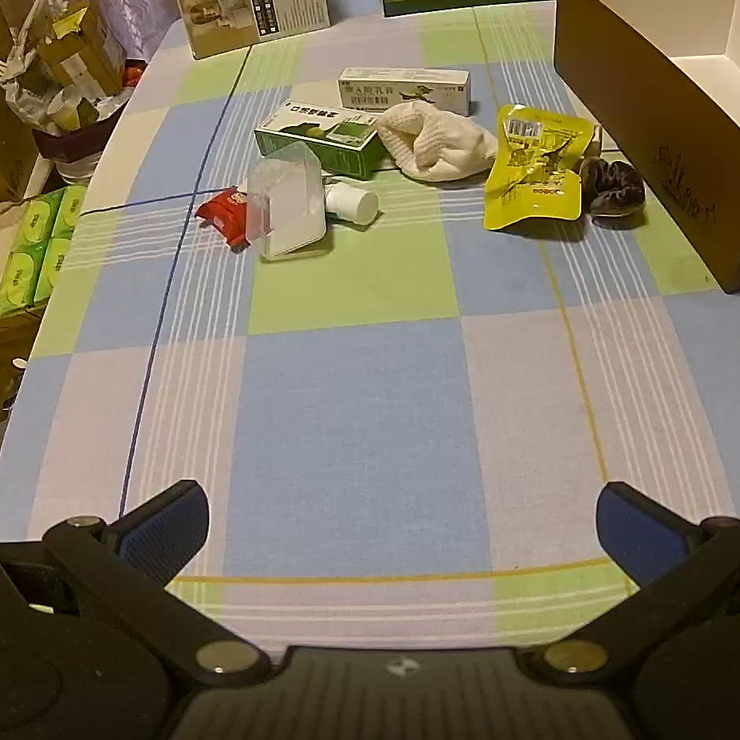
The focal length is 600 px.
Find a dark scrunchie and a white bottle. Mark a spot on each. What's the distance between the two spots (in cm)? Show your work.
Dark scrunchie: at (615, 187), depth ≈ 43.2 cm
White bottle: at (352, 203), depth ≈ 44.4 cm
Difference in the image plane ≈ 20.4 cm
Depth difference = 44.4 − 43.2 = 1.2 cm
Distance = √(difference in the image plane² + depth difference²) = √(20.4² + 1.2²) = 20.4 cm
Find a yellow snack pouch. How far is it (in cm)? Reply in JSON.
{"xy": [535, 169], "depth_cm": 43.1}
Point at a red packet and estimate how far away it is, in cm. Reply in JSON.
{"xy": [224, 213], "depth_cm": 45.9}
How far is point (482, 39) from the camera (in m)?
0.635
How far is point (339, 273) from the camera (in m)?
0.434
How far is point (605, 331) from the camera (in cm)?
38.0
